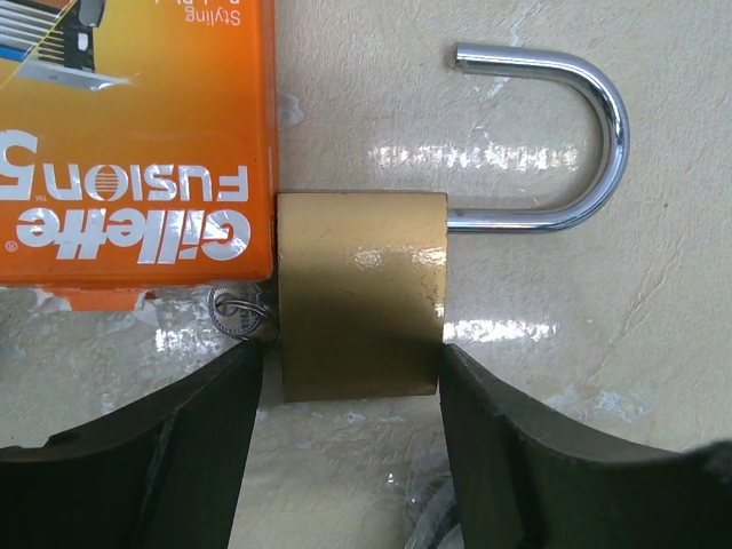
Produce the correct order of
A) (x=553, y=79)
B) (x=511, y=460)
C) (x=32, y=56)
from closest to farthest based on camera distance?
(x=511, y=460), (x=32, y=56), (x=553, y=79)

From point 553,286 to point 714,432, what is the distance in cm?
10.0

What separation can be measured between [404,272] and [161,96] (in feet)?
0.257

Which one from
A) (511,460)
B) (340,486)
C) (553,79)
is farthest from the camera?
(340,486)

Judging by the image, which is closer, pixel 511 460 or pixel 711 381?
pixel 511 460

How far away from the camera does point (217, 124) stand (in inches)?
4.36

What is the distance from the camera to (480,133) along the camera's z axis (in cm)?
14.1

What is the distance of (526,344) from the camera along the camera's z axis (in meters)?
0.161

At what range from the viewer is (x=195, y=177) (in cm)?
11.3

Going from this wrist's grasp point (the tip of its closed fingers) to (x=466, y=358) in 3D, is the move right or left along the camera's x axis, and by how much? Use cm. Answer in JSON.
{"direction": "right", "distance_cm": 3.4}

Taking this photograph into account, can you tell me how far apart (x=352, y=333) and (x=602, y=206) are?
9.1cm

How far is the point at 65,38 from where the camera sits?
0.338 ft

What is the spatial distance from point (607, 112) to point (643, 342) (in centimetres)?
8.6

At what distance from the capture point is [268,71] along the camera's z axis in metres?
0.117

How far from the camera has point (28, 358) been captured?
0.143 m

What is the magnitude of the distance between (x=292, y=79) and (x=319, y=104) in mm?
11

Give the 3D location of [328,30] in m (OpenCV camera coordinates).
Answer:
(-0.013, -0.072, 0.129)

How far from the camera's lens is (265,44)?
0.370ft

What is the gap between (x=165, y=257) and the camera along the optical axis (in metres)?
0.117

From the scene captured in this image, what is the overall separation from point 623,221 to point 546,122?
45 mm

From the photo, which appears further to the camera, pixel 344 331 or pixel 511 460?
pixel 344 331

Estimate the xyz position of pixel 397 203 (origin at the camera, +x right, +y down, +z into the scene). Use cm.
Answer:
(0.7, -2.2, 13.0)

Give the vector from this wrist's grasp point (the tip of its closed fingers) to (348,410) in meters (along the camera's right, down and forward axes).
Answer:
(-0.001, 0.023, 0.012)

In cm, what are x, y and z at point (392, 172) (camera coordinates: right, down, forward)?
(0.6, -3.4, 14.1)

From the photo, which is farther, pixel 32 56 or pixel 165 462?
pixel 32 56

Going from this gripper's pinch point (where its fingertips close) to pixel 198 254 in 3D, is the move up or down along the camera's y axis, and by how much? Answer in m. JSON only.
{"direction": "up", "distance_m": 0.031}

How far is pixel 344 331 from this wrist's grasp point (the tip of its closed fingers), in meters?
0.016
